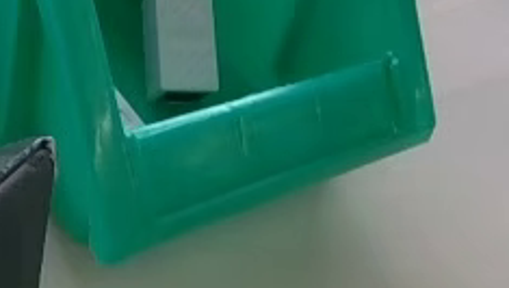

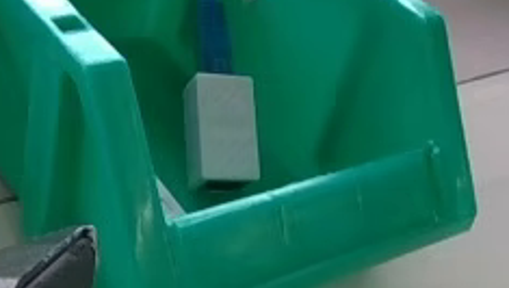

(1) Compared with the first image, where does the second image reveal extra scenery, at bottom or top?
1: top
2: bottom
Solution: 1
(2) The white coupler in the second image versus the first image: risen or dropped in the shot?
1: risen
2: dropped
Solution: 2
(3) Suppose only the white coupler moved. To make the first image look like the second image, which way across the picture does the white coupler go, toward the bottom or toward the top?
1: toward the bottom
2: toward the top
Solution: 1
